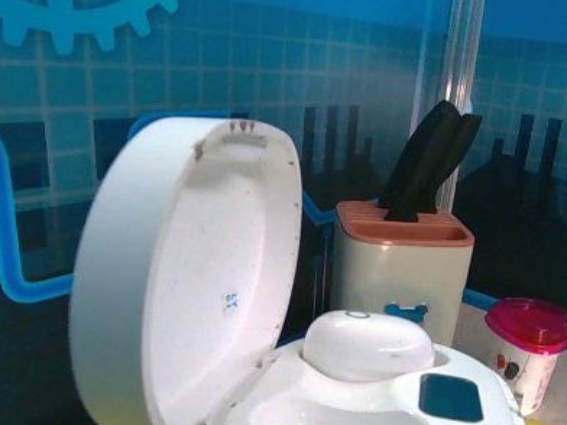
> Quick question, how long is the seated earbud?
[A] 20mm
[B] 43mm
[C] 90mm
[A] 20mm
